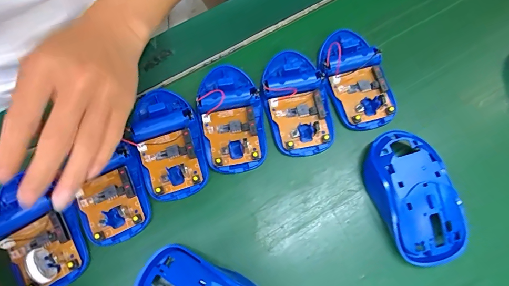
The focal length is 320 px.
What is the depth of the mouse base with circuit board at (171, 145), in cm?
27.7
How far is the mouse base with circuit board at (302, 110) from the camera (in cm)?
29.1
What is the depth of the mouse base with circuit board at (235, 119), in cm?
28.3
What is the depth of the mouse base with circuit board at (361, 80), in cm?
29.6
